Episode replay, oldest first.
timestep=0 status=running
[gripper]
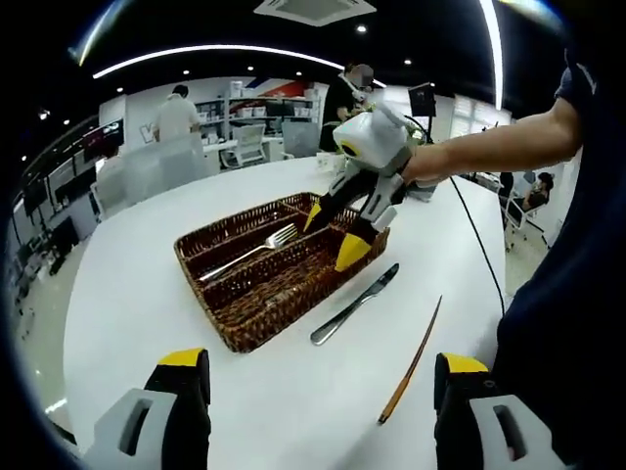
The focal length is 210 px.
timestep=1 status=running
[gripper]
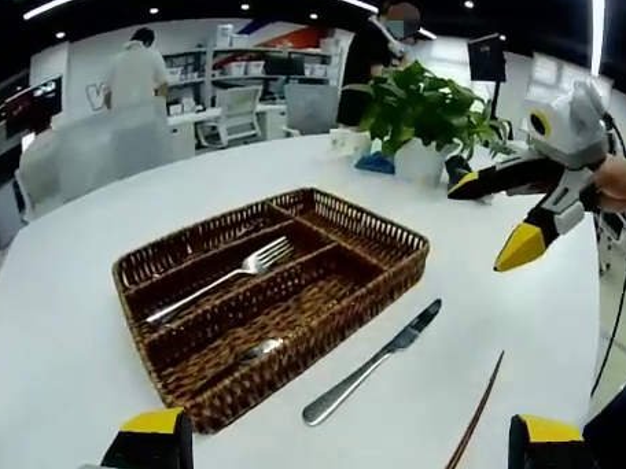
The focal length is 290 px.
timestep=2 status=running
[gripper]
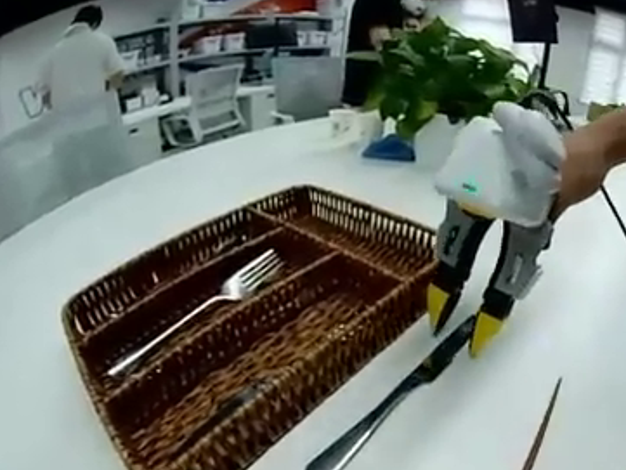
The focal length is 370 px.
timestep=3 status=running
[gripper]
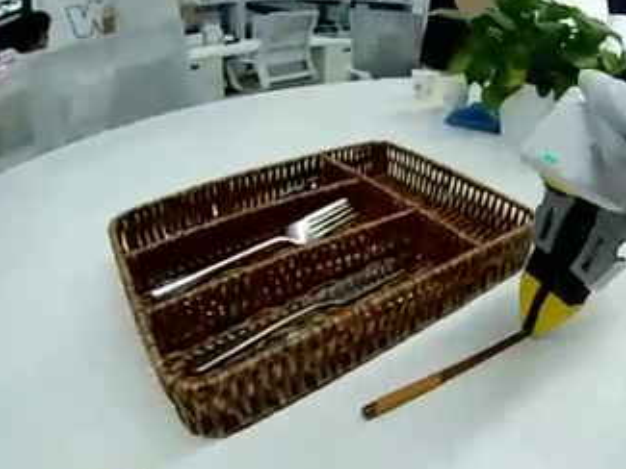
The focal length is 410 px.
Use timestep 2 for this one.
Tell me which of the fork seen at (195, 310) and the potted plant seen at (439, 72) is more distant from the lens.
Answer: potted plant
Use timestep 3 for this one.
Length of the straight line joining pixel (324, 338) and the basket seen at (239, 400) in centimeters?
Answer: 6.2
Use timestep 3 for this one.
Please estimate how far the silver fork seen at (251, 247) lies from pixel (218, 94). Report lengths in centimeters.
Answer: 253.3
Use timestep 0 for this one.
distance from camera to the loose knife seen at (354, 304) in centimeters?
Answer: 28.7
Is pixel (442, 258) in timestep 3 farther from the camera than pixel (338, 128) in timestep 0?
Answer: yes
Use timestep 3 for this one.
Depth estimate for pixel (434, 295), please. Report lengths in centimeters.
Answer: 28.3
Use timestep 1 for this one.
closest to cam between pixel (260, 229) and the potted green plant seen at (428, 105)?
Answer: pixel (260, 229)
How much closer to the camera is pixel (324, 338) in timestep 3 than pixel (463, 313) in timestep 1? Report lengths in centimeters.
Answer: 7.5
